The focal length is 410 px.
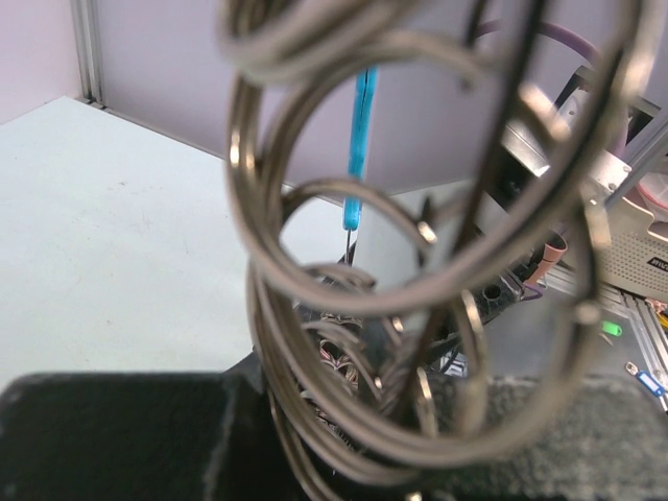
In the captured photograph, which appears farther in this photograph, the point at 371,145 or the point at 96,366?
the point at 371,145

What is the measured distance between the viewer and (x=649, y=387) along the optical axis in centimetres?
72.5

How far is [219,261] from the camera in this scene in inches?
25.00

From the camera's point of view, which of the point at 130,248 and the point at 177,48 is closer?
the point at 130,248

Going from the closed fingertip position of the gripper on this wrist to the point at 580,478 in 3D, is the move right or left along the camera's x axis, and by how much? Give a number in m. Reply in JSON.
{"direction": "right", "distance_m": 0.020}

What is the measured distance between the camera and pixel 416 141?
0.781 meters

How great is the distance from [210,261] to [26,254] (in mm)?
238

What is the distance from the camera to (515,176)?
217 millimetres

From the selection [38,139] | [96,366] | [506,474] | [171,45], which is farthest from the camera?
[171,45]

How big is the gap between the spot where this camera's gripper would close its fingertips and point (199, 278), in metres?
0.495

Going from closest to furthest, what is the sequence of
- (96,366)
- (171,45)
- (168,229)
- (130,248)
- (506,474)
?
(506,474)
(96,366)
(130,248)
(168,229)
(171,45)

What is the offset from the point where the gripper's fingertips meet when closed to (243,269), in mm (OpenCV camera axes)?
(-145, 7, 488)

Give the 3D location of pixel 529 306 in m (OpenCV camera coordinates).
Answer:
(0.372, 0.102, 0.785)

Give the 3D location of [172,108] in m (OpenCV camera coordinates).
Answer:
(-0.346, -0.305, 0.849)

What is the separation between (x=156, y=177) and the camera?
721 mm

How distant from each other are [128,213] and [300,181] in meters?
0.363

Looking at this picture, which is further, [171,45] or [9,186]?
[171,45]

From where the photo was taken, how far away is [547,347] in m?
0.721

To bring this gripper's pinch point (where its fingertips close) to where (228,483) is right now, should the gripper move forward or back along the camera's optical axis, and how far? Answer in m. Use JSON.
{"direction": "back", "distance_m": 0.106}

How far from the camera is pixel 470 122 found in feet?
2.413

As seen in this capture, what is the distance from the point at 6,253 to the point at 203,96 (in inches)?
18.00

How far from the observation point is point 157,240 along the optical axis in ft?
2.050

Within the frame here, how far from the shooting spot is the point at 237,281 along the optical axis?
61.9cm

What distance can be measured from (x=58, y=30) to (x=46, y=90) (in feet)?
0.358

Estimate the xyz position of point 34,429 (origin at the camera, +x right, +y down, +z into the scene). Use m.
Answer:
(-0.024, 0.014, 0.032)

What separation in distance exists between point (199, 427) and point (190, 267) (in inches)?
24.09

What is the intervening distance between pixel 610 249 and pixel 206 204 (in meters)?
0.824
